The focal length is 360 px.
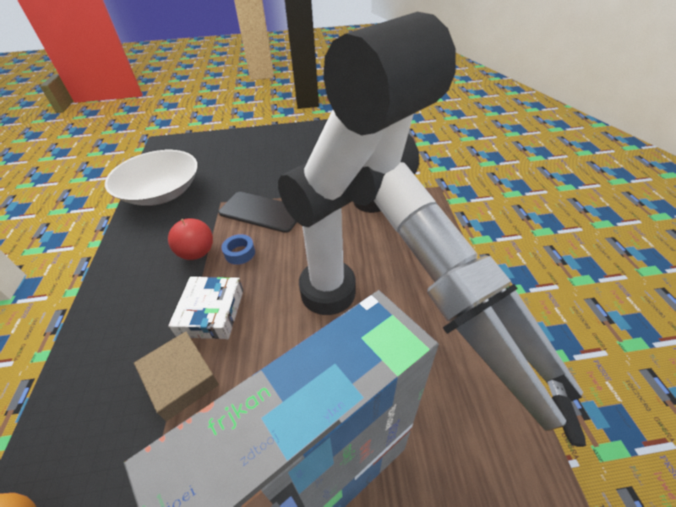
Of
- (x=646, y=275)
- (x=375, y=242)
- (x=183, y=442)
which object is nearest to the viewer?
(x=183, y=442)

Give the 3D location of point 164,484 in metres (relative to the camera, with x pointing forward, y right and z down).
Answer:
(0.168, -0.081, 0.108)

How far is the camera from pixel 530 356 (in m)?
0.302

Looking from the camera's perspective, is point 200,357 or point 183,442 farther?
point 200,357

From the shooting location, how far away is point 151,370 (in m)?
0.406

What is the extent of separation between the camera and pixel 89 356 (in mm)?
453

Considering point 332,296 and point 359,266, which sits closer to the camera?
point 332,296

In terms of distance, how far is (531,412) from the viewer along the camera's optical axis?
0.263 metres

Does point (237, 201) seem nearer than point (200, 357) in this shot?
No

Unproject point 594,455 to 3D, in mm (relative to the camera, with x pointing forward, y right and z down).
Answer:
(1030, 736, 578)

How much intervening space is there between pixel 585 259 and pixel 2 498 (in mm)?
1846

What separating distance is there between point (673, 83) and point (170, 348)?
2.794 metres

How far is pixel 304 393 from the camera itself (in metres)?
0.196

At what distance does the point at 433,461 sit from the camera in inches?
14.07

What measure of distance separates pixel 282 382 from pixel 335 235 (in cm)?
22.5

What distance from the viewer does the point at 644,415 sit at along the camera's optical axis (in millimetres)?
1100

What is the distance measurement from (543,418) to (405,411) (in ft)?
0.323

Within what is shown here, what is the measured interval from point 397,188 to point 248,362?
27.7 cm

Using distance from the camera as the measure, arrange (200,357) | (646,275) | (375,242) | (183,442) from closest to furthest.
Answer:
1. (183,442)
2. (200,357)
3. (375,242)
4. (646,275)

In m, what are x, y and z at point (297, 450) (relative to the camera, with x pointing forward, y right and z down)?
(0.176, -0.020, 0.097)

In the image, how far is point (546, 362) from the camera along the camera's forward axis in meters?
0.294

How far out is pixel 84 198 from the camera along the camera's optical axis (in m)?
1.983

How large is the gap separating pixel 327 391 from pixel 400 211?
179mm
